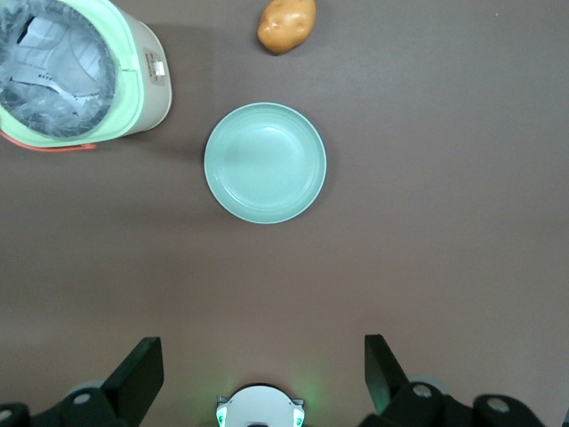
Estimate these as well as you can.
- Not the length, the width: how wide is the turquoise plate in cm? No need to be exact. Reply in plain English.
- Somewhere near 20cm.
